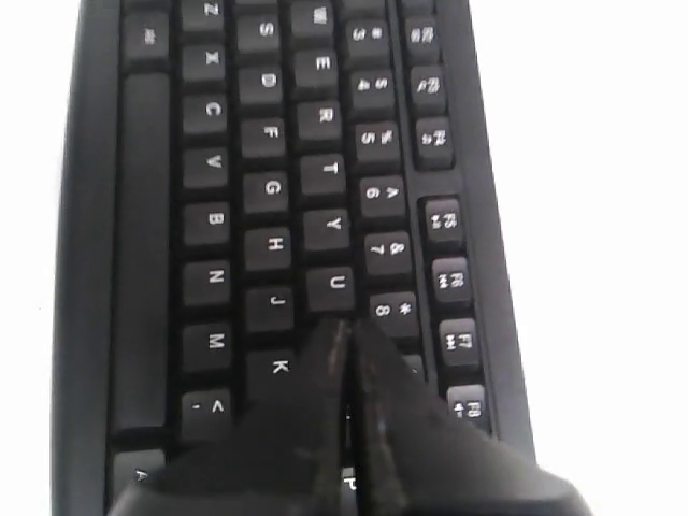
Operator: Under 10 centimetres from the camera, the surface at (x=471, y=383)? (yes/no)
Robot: No
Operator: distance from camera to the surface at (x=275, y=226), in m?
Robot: The depth is 0.172 metres.
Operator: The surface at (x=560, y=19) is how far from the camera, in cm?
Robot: I'd say 21.1 centimetres.
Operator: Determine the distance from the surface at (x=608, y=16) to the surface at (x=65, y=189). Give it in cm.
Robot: That's roughly 21.4 centimetres.
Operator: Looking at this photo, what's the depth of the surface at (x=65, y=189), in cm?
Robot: Roughly 17.9 centimetres from the viewpoint.
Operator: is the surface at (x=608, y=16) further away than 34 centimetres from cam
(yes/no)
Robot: No
